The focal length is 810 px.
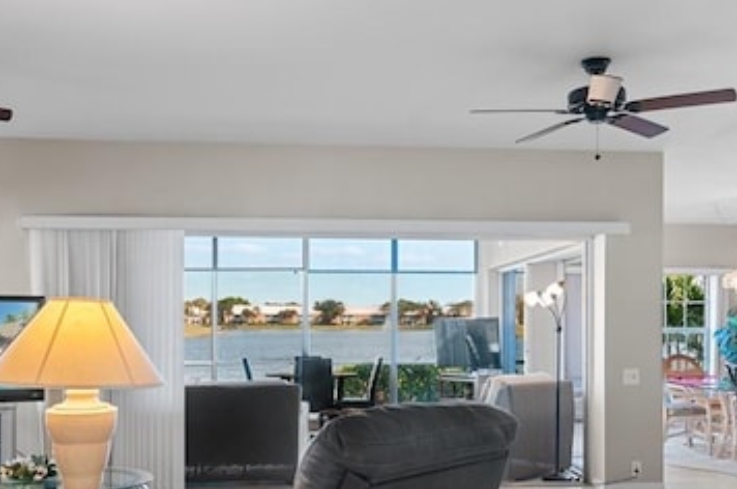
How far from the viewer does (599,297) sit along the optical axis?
671 centimetres

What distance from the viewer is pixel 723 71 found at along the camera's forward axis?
461 cm

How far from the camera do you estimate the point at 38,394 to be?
5.59 metres

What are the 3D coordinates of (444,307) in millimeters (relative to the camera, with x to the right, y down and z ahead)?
(1084, 914, 11524)

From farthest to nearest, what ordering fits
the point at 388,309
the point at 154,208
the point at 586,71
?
1. the point at 388,309
2. the point at 154,208
3. the point at 586,71

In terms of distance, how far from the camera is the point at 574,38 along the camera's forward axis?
4096mm

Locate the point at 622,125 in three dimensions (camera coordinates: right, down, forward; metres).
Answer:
(1.42, -0.66, 4.57)

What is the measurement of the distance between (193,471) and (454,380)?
415cm

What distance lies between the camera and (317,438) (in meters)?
2.75

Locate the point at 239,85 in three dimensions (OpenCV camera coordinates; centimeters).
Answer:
(-77, -94, 494)

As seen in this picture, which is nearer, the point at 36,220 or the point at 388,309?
the point at 36,220

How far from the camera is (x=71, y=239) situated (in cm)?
624

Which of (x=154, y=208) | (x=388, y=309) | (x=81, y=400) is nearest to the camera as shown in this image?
(x=81, y=400)

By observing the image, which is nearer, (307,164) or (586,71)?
(586,71)

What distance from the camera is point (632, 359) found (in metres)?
6.58

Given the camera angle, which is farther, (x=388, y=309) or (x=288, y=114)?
(x=388, y=309)

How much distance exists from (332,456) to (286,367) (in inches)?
314

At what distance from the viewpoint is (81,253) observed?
20.4ft

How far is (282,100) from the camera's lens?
525 centimetres

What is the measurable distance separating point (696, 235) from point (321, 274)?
216 inches

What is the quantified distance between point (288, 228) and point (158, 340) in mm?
1340

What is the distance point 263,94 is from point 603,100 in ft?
6.83

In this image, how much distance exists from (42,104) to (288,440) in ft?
10.8
